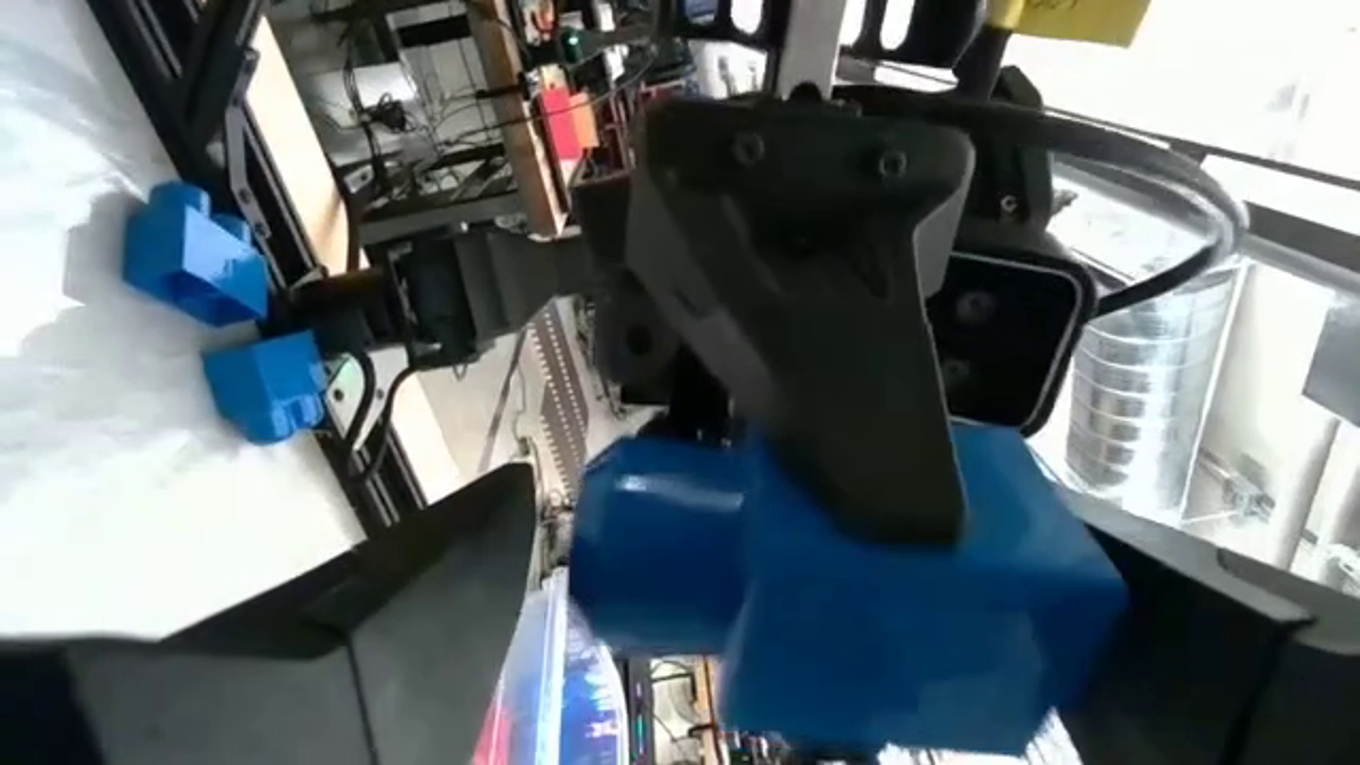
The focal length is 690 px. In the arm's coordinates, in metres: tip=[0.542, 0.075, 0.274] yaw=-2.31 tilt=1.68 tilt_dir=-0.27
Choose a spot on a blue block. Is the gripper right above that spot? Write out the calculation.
Blue block: pixel (192, 256)
Spot straight below the gripper: left of the picture
Gap right in the picture: about -0.162 m, after correcting for the viewing angle (in raw pixels, the point is right of the landing spot)
Gap up in the picture: about 0.216 m
Picture right, in the arm's axes = (cos(yaw), sin(yaw)) = (cos(-2.31), sin(-2.31)) = (-0.674, -0.739)
Picture up, in the arm's axes = (-sin(yaw), cos(yaw)) = (0.739, -0.674)
Move = gap right * picture right + gap up * picture up = -0.162 * (-0.674, -0.739) + 0.216 * (0.739, -0.674) = (0.269, -0.026) m
New position = tip + move = (0.542, 0.075) + (0.269, -0.026) = (0.811, 0.049) m
Length of the move = sqrt(0.269^2 + (-0.026)^2) = 0.270 m
Lined up (within 0.02 m)? 0.270 >= 0.02, so no
